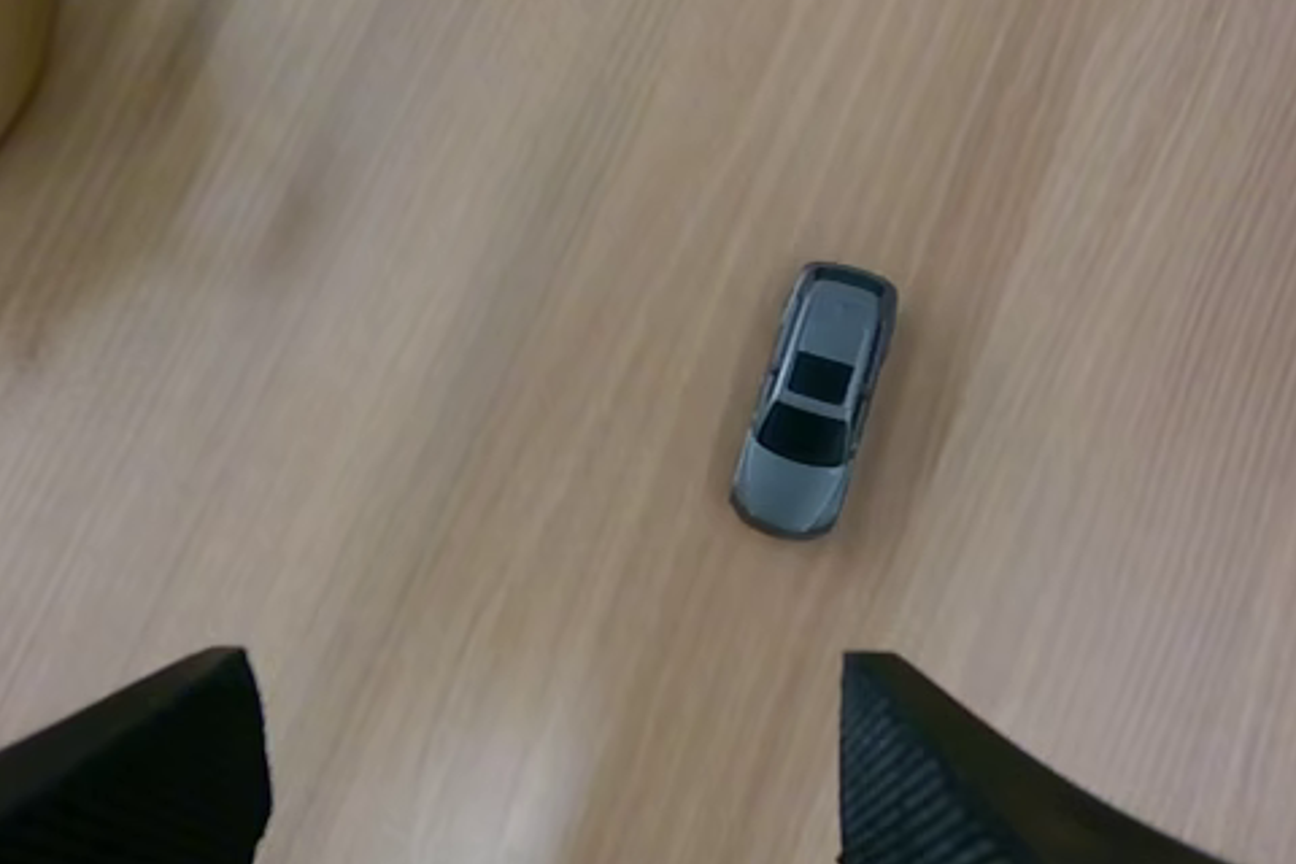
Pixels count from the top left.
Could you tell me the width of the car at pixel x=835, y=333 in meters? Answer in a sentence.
From the image, the width of the car at pixel x=835, y=333 is estimated at 0.025 m.

